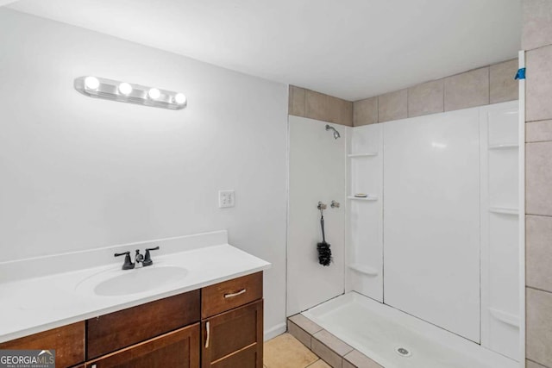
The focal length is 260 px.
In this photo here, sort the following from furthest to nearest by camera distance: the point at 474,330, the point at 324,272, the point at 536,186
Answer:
the point at 324,272, the point at 474,330, the point at 536,186

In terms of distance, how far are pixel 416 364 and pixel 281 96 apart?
2.29 meters

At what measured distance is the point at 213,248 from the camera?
5.71 ft

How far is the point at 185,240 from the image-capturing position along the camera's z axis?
65.4 inches

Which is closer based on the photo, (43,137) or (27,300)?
(27,300)

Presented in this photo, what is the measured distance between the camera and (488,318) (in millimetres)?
1841

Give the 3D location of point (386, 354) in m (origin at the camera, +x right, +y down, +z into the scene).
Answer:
(0.85, 1.31, 1.96)

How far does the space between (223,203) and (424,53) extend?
1.68m

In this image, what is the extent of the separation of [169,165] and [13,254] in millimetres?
838

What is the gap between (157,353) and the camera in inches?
43.9

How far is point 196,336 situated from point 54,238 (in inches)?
34.5

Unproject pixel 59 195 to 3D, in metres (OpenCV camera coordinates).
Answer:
(-1.11, 0.06, 1.31)

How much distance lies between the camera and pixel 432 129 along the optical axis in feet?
7.06

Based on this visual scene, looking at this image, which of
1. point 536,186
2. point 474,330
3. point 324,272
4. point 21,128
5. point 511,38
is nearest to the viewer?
point 536,186

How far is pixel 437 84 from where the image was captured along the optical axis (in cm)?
212

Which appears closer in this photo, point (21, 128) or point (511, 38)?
point (21, 128)

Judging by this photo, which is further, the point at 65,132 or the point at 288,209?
the point at 288,209

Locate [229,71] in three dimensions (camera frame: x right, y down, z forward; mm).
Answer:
(-338, -828, 1871)

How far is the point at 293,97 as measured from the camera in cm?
225

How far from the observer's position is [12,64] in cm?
120

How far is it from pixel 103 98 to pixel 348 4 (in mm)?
1357

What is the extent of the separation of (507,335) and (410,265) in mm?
732

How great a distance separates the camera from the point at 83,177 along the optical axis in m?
1.37
